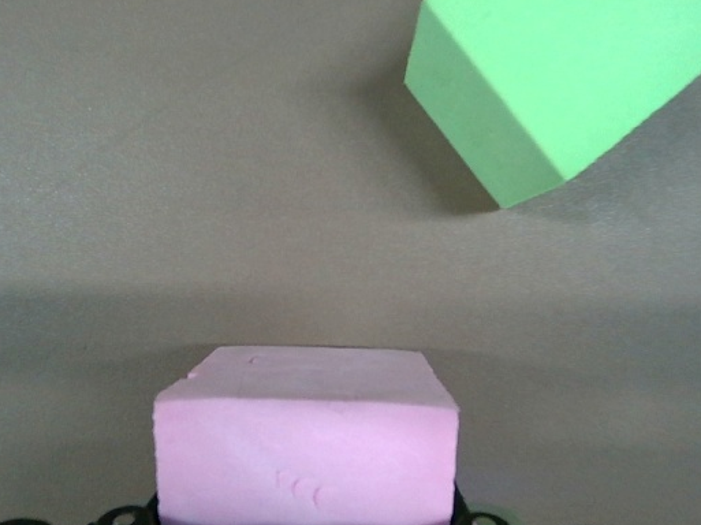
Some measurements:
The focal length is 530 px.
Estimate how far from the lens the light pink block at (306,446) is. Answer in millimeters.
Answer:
approx. 105 mm
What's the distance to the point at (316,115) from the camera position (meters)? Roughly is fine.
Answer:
approx. 0.19 m
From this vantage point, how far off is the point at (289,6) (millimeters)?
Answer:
approx. 189 mm
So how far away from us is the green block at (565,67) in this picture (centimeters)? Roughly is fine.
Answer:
approx. 13 cm
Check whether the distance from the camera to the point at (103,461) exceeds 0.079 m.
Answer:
yes
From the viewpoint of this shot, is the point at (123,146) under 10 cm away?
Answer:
no
